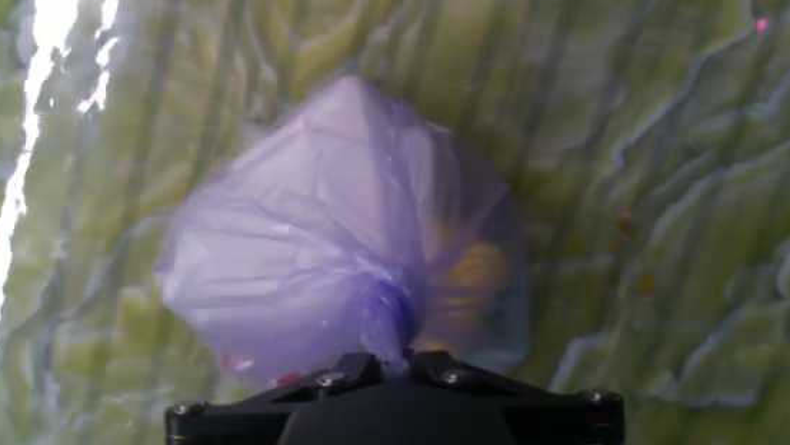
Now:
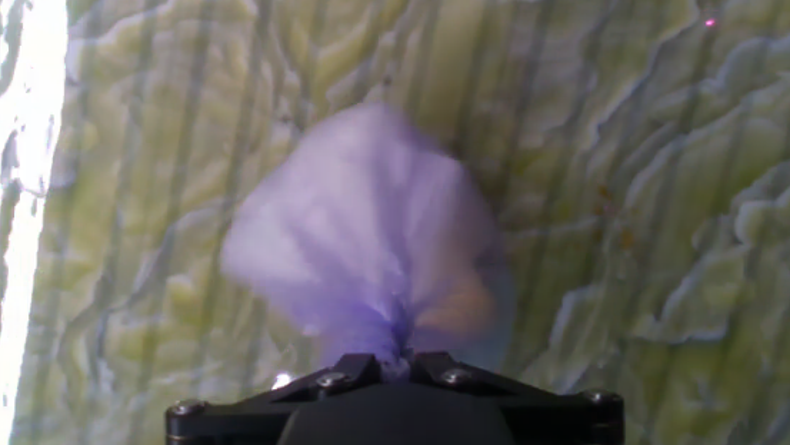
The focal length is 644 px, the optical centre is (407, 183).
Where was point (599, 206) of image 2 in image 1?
[616, 244]
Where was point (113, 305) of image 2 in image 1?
[61, 314]
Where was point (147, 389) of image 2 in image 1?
[96, 408]
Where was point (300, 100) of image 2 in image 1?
[276, 99]
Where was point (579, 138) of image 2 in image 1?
[598, 162]
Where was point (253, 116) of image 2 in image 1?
[223, 114]
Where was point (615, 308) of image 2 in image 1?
[627, 361]
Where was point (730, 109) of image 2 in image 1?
[783, 140]
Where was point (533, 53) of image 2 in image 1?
[550, 60]
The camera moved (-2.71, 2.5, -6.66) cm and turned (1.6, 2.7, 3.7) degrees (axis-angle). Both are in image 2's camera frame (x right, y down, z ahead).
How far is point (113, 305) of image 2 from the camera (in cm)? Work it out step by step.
In image 1: (61, 314)
Lens distortion: small
Without the rotation = (61, 314) rotated by (-1.6, -2.7, -3.7) degrees = (29, 360)
Parallax in x = 29 - 113 = -84 px
Pixels from centre = 29 - 407 = -378 px
Depth = (focal length * move right - pixels from centre * move ahead) / parallax = (644 * (-2.71) - (-378) * (-6.66)) / (-84) = (-1745.24 - 2517.48) / (-84) = -4262.72 / (-84) = 50.7 cm
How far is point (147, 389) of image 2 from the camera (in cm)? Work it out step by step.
In image 1: (96, 408)
Lens distortion: small
Without the rotation = (96, 408) rotated by (-1.6, -2.7, -3.7) degrees = (71, 455)
Parallax in x = 71 - 147 = -76 px
Pixels from centre = 71 - 407 = -336 px
Depth = (focal length * move right - pixels from centre * move ahead) / parallax = (644 * (-2.71) - (-336) * (-6.66)) / (-76) = (-1745.24 - 2237.76) / (-76) = -3983 / (-76) = 52.4 cm
